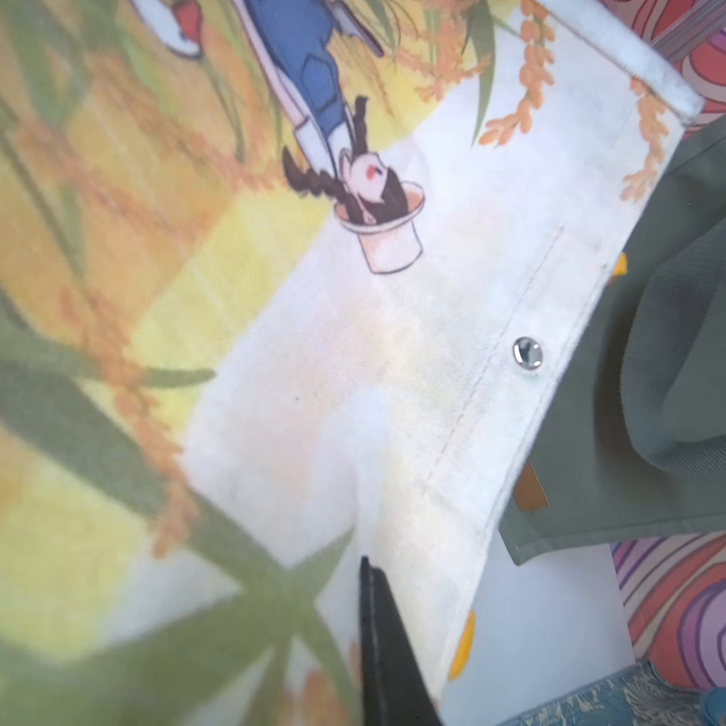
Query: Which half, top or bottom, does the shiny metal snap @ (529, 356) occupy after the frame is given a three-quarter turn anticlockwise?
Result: bottom
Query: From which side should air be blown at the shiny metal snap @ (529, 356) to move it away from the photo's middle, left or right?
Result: left
